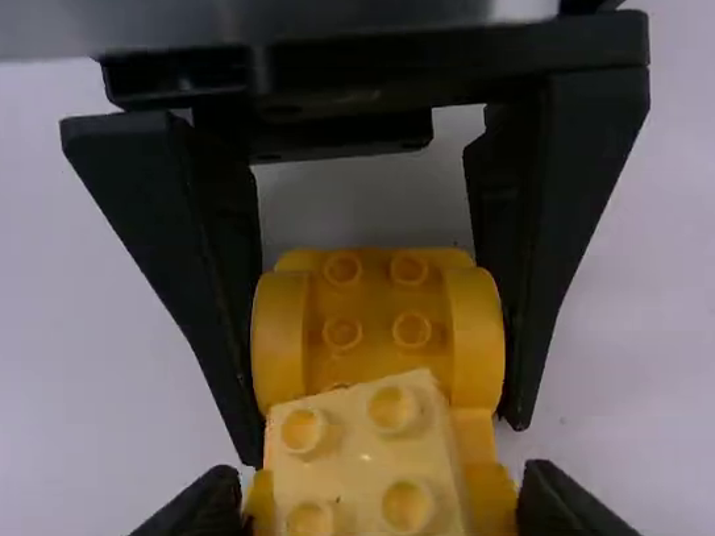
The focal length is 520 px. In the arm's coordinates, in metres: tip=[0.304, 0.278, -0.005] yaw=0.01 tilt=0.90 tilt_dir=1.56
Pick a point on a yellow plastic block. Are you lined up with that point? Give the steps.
Yellow plastic block: at (343, 318)
Where the gripper would land if it went straight down: (384, 493)
Offset right in the picture: about -0.008 m
Offset up in the picture: about 0.033 m
Picture right, in the arm's axes = (cos(yaw), sin(yaw)) = (cos(0.01), sin(0.01)) = (1.000, 0.010)
Picture up, in the arm's axes = (-sin(yaw), cos(yaw)) = (-0.010, 1.000)
Move = offset right * picture right + offset up * picture up = -0.008 * (1.000, 0.010) + 0.033 * (-0.010, 1.000) = (-0.008, 0.033) m
New position = tip + move = (0.304, 0.278) + (-0.008, 0.033) = (0.296, 0.311) m
Length of the move = sqrt((-0.008)^2 + 0.033^2) = 0.034 m
Lined up (within 0.02 m)? 0.034 >= 0.02, so no
